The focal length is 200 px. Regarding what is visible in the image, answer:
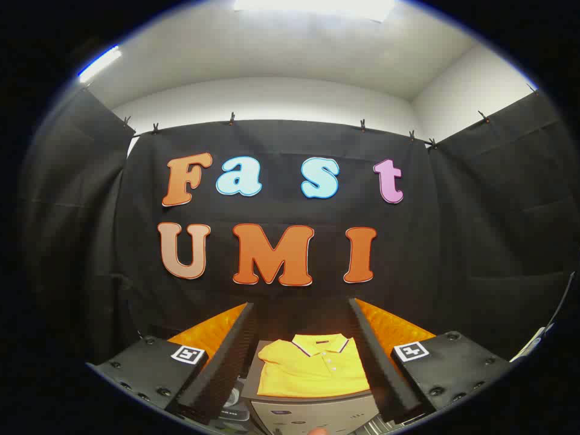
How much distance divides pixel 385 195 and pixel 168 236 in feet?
3.877

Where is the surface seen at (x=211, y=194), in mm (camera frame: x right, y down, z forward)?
(-388, -132, 904)

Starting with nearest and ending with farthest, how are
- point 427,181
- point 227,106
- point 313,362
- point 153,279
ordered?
1. point 313,362
2. point 153,279
3. point 427,181
4. point 227,106

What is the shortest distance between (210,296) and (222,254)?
10.47 inches

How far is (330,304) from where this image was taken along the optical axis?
88.2 centimetres

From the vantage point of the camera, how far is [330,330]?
850mm

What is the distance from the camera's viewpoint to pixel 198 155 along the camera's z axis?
3.039ft

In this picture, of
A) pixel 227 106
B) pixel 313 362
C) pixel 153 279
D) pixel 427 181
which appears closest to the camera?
pixel 313 362

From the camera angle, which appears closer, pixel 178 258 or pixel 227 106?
pixel 178 258

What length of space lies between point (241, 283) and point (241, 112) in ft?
5.517

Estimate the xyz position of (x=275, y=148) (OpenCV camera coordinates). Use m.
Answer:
(-0.084, -0.424, 0.981)

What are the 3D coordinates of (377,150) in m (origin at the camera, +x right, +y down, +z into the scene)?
(0.533, -0.476, 1.044)

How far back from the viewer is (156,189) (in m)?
0.877

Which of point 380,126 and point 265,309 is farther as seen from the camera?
point 380,126

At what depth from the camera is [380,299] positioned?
0.905 meters

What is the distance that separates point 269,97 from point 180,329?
91.25 inches

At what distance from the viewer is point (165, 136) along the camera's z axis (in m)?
0.927

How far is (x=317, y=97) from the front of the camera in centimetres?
167.6

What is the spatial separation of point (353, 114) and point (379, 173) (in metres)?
1.186

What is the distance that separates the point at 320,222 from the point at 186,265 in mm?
708

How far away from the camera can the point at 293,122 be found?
1023 mm

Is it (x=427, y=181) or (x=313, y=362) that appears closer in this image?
(x=313, y=362)

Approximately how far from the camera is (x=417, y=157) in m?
1.057
